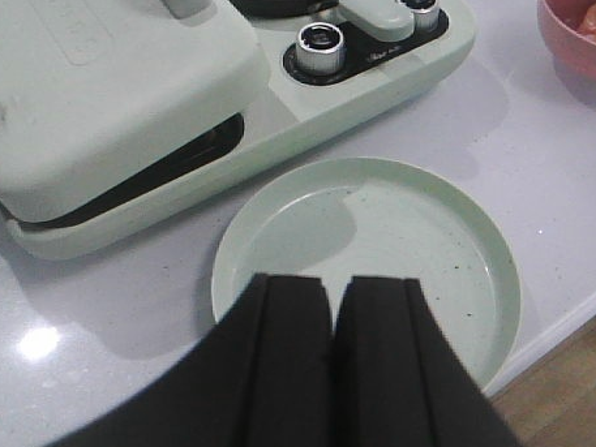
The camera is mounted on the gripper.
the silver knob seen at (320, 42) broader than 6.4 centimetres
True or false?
False.
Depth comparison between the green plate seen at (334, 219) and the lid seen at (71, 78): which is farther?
the green plate
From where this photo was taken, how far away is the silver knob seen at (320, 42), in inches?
Estimated at 16.9 inches.
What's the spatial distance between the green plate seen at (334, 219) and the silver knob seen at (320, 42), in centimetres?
~12.0 centimetres
